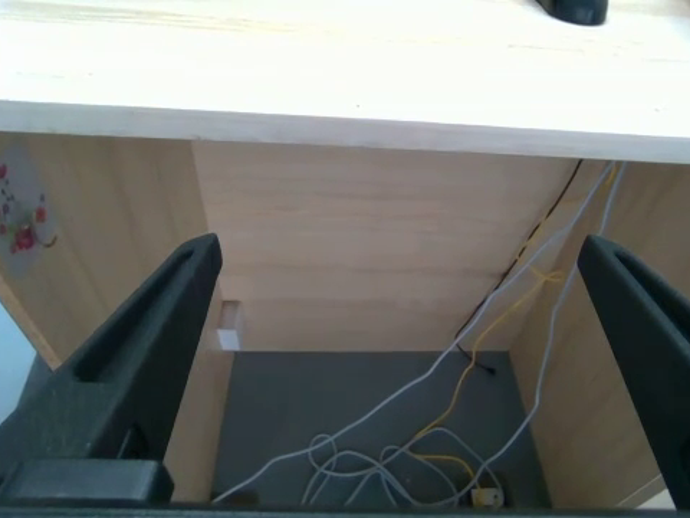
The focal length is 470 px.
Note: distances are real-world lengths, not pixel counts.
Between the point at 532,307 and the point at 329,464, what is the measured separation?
0.594m

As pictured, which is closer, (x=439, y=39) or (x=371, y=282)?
(x=439, y=39)

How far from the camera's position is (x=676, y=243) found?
694mm

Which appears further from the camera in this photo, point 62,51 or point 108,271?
point 108,271

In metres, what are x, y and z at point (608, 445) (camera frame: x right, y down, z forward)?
(0.485, 0.342, 0.845)

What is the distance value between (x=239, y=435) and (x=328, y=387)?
232 mm

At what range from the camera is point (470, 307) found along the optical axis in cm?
112.5

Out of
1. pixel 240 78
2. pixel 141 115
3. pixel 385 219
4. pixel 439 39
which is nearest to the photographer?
pixel 141 115

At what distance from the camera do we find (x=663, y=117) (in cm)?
27.4

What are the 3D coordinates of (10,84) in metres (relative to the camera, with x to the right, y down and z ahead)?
(-0.153, -0.080, 0.228)

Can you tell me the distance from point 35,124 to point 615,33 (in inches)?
16.01

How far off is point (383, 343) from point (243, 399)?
1.198 ft

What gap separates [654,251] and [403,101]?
2.188ft

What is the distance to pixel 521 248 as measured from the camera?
0.990 m

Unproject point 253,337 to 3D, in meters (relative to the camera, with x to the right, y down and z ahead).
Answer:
(-0.219, 0.192, 1.173)

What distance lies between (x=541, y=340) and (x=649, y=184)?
45.8cm

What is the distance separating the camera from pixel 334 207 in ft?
2.947

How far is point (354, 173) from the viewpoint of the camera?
84.7 centimetres

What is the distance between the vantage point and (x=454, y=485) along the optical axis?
1040mm

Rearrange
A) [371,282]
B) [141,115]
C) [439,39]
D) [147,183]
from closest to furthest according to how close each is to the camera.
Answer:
[141,115]
[439,39]
[147,183]
[371,282]

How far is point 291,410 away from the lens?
1.133 meters

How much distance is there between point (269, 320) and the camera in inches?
44.46

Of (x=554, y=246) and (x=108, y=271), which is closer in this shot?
(x=108, y=271)
